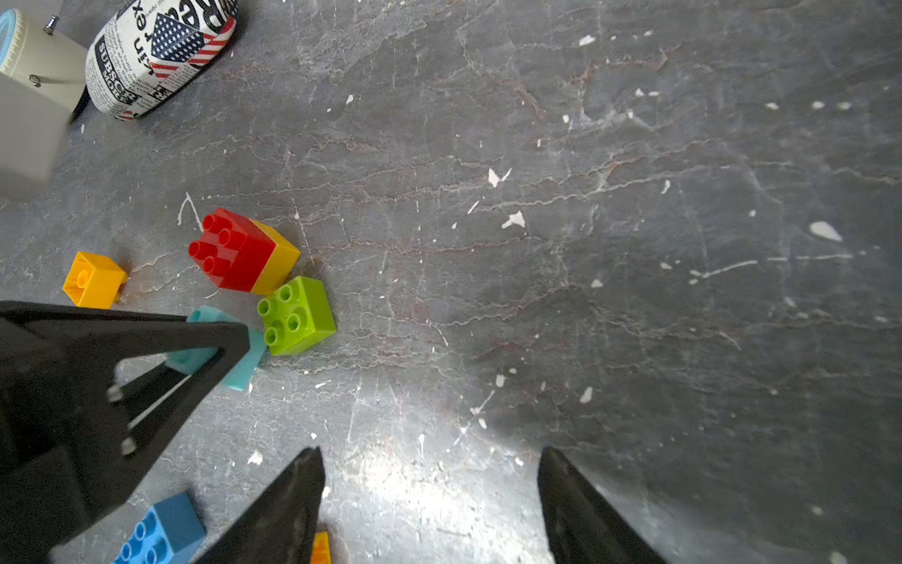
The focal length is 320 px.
Q1. With one ping from a sonar on the camera, would it pick up the echo off the glossy blue oblong brick at (183,361) after the one off the yellow brick at (95,278)?
A) yes
B) no
A1. B) no

Q2. To centre the yellow brick at (95,278) by trimming the frame, which side should I trim, right or left?
A) right
B) left
A2. A) right

Q3. If the image were mistakenly rotated a full 360 degrees, which side of centre would the yellow brick at (95,278) land on, right or left?
A) right
B) left
A3. B) left

